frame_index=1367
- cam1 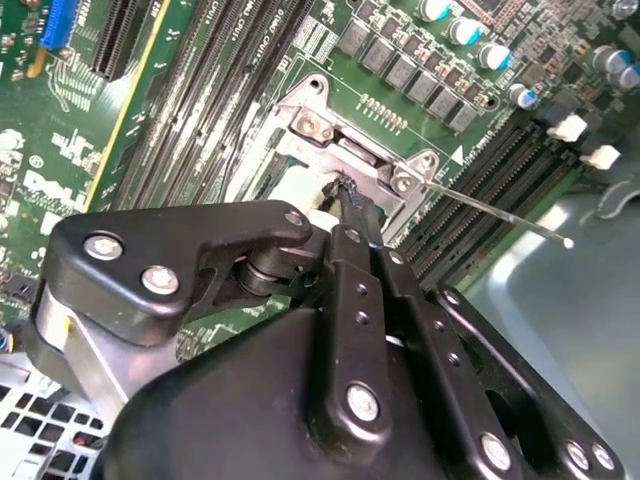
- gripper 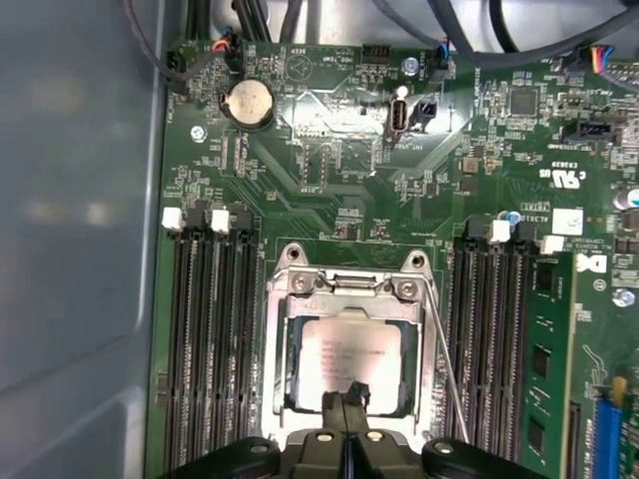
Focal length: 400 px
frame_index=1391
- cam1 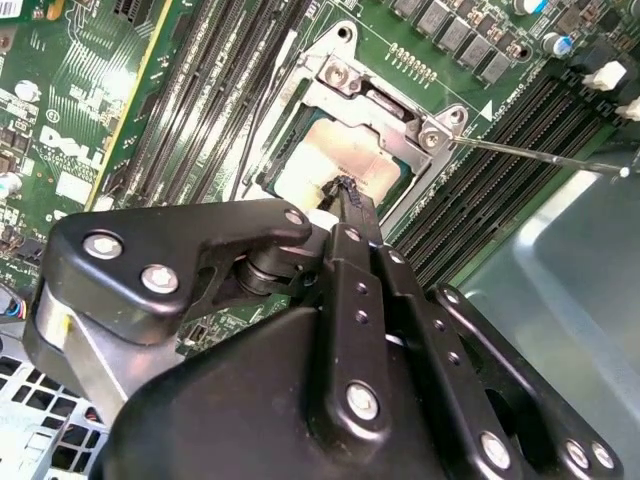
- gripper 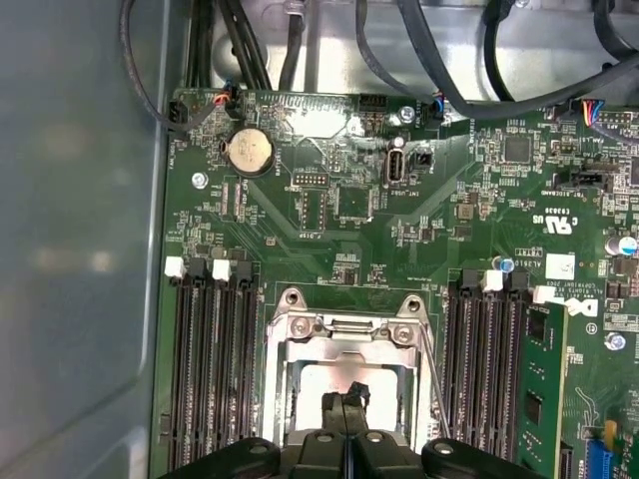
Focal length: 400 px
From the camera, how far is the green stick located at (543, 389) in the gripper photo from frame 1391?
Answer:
15.9 centimetres
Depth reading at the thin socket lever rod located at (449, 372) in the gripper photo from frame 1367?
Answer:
17.6 centimetres
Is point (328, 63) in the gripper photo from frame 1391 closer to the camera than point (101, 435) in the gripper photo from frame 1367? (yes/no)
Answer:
No
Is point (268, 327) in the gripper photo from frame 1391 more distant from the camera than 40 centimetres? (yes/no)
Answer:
No
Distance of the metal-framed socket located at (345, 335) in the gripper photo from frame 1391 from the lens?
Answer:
17.8 centimetres
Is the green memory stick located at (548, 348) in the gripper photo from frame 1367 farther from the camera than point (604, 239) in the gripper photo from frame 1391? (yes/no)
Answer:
No
